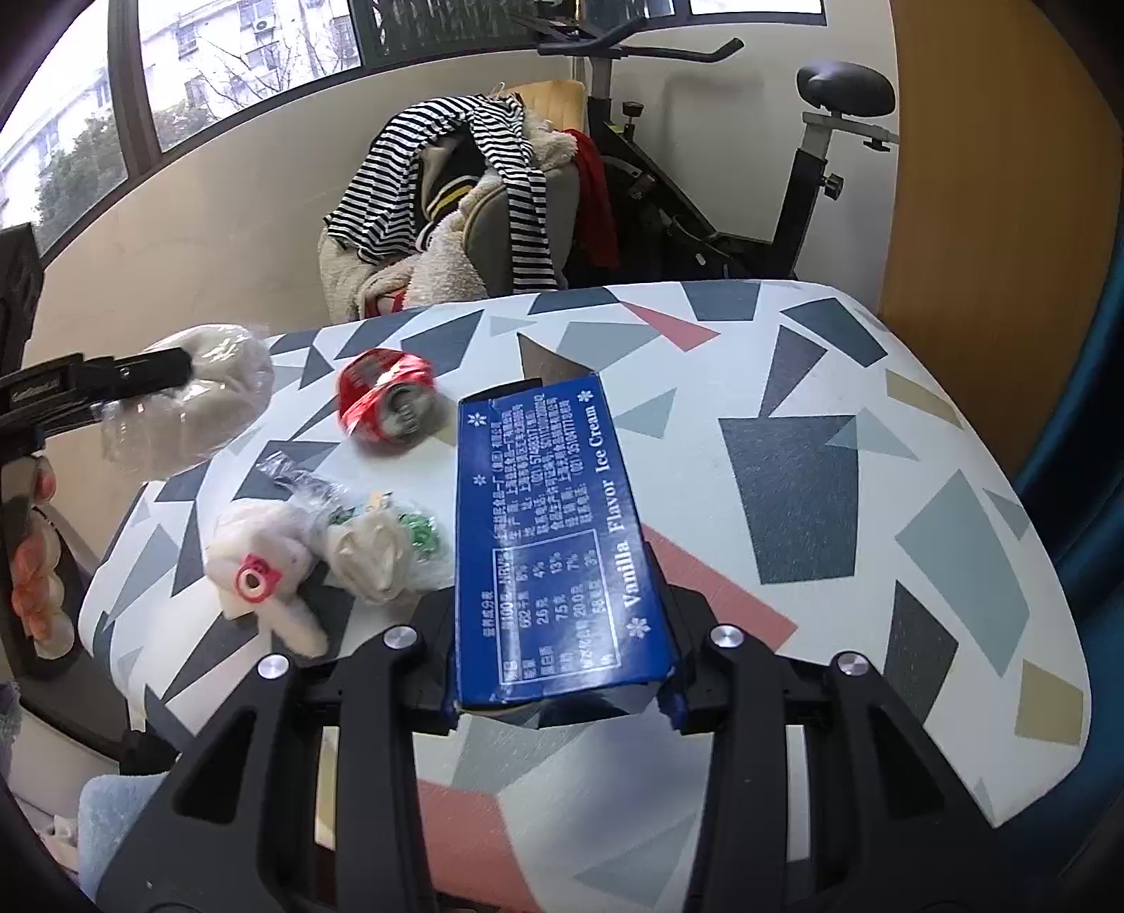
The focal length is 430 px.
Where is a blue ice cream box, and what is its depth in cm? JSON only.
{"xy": [549, 506], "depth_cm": 9.3}
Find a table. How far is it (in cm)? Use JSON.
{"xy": [844, 422], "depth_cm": 28.6}
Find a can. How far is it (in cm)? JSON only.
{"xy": [383, 404], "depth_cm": 32.2}
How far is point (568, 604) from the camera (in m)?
0.077
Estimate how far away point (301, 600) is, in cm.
23.3
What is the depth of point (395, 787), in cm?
4.1
